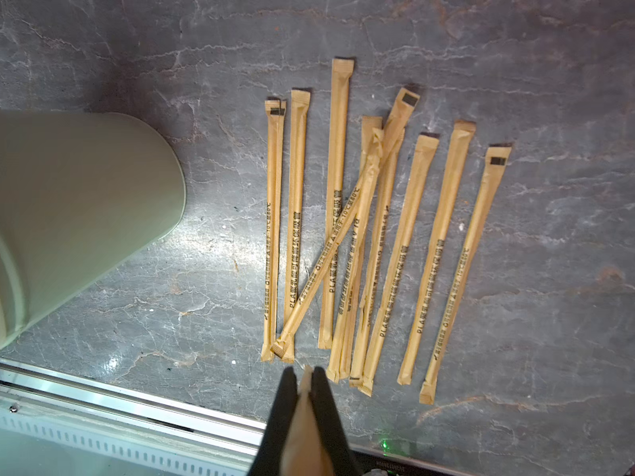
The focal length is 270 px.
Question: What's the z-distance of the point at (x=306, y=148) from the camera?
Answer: About 21.2 cm

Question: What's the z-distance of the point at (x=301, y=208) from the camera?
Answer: About 22.7 cm

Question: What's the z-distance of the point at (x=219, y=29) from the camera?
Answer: About 18.6 cm

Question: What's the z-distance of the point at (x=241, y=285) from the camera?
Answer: About 26.0 cm

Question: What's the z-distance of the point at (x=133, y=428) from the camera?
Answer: About 34.2 cm

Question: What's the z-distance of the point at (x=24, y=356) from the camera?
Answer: About 31.2 cm

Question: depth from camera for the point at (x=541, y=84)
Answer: About 19.0 cm

